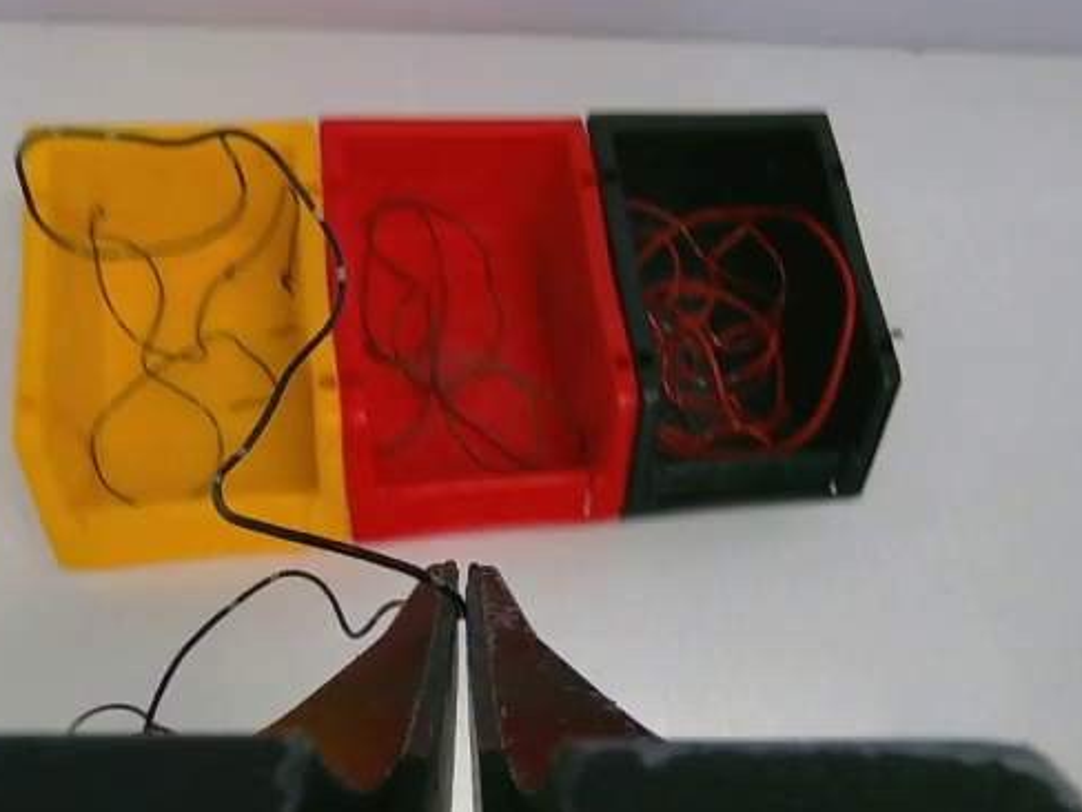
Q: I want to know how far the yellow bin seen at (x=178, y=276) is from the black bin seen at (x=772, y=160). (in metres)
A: Approximately 0.293 metres.
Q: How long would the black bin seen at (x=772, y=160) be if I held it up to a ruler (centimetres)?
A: It's about 17.7 centimetres long.
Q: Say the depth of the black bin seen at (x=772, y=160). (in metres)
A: I'd estimate 0.418 metres.
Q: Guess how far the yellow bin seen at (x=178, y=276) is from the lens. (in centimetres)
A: I'd say 42.1 centimetres.
